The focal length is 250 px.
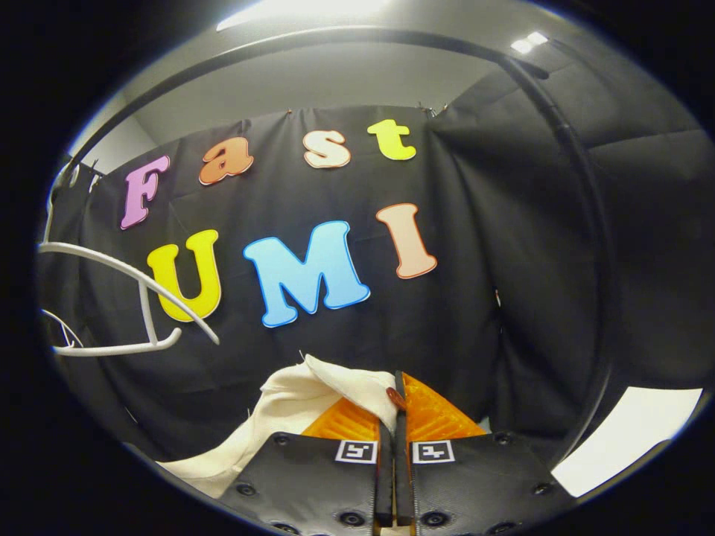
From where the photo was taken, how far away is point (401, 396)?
3.91 inches

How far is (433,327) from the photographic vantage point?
81.0 centimetres

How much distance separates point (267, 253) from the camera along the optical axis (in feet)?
2.151

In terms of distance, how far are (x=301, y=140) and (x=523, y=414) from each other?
5.047 ft

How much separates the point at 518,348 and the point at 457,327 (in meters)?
0.276

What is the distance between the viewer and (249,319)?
2.043 ft

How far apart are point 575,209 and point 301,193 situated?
0.818 m

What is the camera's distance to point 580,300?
0.443 metres

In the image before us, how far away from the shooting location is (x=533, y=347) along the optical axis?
0.624 m

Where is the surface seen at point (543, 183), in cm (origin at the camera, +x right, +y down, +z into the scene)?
(52.7, -29.1, 49.3)

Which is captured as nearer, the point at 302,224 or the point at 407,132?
the point at 302,224

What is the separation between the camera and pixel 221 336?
0.587m

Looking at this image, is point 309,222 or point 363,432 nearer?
point 363,432

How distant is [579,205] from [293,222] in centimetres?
82.8

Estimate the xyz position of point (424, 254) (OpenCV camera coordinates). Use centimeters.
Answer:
(23.7, -5.3, 81.4)

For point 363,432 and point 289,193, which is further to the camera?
point 289,193

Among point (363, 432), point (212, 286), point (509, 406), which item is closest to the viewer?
point (363, 432)

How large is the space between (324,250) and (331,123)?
0.595 metres

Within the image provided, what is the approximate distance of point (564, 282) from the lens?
19.57 inches

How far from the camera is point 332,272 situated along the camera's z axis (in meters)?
0.709

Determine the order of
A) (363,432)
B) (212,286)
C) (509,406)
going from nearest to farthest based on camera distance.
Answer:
(363,432)
(212,286)
(509,406)

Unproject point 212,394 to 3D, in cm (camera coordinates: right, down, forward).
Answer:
(-47.2, 42.7, 53.3)

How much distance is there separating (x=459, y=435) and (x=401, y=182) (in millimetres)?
894
